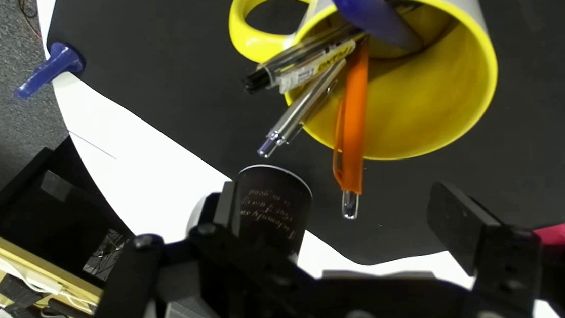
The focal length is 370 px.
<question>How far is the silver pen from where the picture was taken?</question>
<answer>167mm</answer>
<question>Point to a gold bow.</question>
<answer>not in frame</answer>
